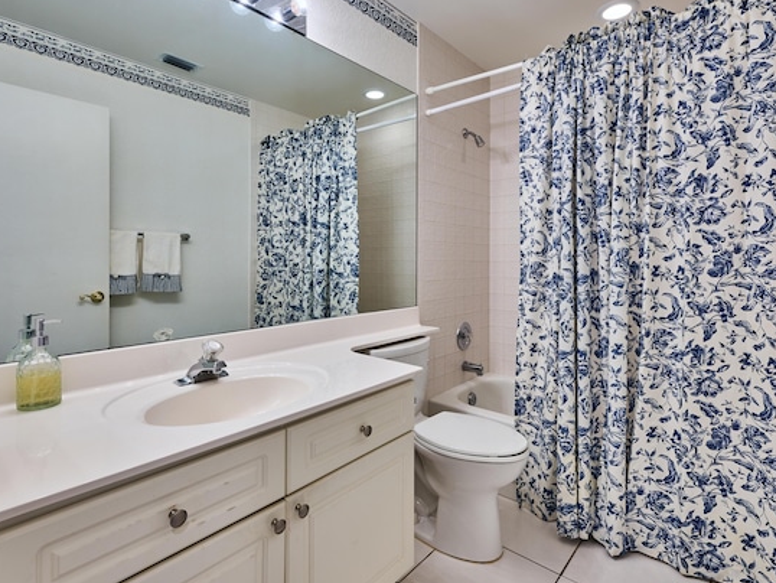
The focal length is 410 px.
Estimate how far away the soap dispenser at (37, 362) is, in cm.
93.4
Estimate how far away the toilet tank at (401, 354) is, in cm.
188.0
